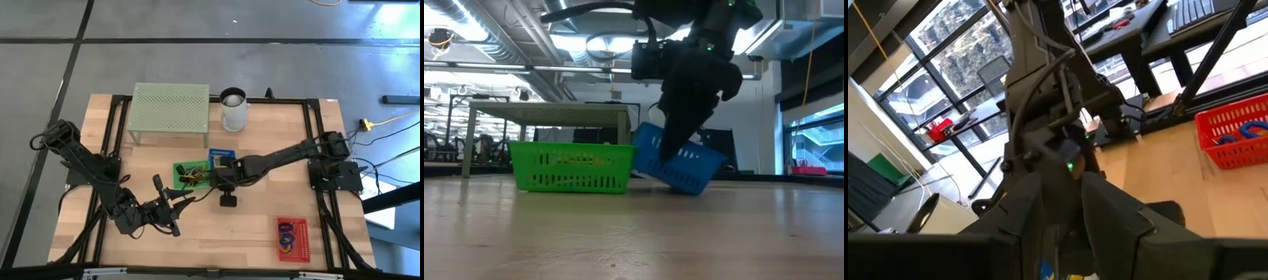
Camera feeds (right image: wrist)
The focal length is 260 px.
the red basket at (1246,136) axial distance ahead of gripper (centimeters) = 28.1
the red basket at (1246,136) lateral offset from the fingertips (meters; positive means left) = -0.315
